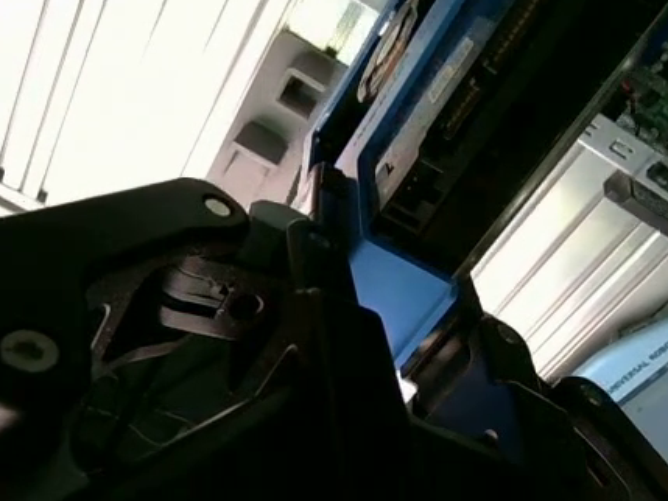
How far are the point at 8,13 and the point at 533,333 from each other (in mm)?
508

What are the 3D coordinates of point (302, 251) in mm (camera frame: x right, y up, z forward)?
(-6, 0, 113)

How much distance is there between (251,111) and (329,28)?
8.6 cm

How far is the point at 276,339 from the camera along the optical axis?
10.2 cm

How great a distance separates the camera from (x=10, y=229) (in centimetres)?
8.3

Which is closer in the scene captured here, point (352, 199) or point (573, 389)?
point (573, 389)

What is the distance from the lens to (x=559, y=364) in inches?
22.57

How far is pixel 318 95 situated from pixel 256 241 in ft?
1.166

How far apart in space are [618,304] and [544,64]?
0.471m

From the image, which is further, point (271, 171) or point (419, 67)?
point (271, 171)

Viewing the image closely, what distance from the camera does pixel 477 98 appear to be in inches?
5.08

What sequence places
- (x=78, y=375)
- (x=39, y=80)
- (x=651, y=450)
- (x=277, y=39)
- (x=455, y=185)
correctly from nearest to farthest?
(x=78, y=375) → (x=651, y=450) → (x=455, y=185) → (x=277, y=39) → (x=39, y=80)

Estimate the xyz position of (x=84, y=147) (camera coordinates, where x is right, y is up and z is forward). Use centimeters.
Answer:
(-20.8, 8.6, 51.6)

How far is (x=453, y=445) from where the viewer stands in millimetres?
87

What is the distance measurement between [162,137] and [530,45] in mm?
426

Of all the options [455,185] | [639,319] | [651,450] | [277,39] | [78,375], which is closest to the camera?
[78,375]

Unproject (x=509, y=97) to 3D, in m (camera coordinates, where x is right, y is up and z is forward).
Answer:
(0.036, 0.031, 0.127)

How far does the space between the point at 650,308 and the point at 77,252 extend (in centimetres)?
55.1

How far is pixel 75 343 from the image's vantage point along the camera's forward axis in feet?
0.235

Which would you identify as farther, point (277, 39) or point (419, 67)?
point (277, 39)

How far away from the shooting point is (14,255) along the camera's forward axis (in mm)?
79

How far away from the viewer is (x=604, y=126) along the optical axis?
0.963 feet

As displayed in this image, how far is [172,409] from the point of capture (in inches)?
65.17
